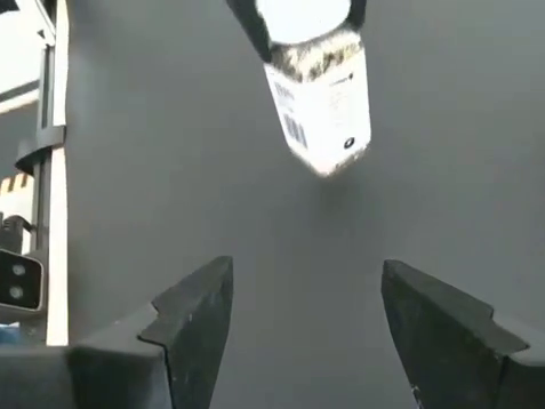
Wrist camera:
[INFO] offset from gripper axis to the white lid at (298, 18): left by 0.1 cm, up by 7.6 cm
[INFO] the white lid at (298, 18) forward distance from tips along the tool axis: 8.4 cm
